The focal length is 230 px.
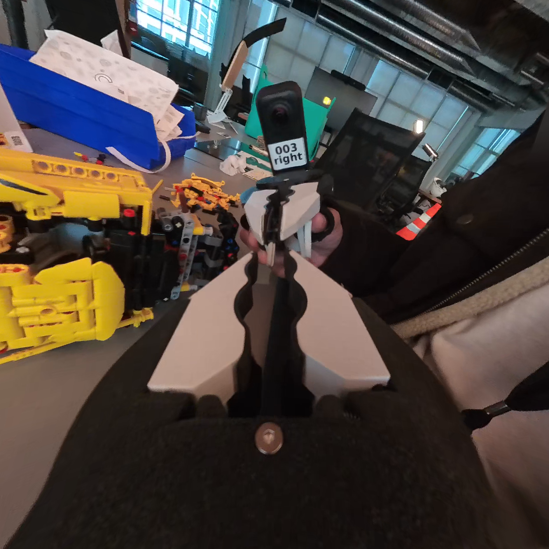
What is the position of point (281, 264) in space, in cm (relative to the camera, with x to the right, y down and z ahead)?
(0.8, -1.2, 27.2)

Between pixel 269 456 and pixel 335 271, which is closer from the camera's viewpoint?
pixel 269 456

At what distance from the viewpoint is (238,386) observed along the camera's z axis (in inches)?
2.87

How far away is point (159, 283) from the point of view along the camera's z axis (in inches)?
7.35

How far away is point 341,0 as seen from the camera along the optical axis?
4.198 m

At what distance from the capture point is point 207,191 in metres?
0.475

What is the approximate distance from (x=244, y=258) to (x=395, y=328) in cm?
28.3

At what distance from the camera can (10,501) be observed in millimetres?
115

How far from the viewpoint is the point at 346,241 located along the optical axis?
34.6 centimetres

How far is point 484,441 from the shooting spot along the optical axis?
20.7 centimetres

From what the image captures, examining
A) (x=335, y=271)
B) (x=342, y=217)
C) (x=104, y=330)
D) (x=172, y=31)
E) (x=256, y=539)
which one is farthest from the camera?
(x=172, y=31)

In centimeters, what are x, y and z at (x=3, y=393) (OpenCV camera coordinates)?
(-16.5, 7.2, 14.3)

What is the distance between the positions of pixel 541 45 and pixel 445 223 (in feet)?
20.397

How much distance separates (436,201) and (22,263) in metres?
3.490

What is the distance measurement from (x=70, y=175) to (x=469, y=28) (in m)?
6.329

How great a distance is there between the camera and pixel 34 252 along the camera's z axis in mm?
133

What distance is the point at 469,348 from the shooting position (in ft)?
0.802

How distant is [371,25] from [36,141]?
647.8cm

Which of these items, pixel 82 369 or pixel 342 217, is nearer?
pixel 82 369

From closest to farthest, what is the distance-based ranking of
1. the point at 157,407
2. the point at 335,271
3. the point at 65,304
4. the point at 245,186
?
the point at 157,407
the point at 65,304
the point at 335,271
the point at 245,186

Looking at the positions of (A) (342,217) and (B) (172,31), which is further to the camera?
(B) (172,31)

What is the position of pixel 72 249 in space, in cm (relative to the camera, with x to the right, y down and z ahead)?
(-13.5, -1.7, 15.7)

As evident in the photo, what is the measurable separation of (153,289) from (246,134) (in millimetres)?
1382
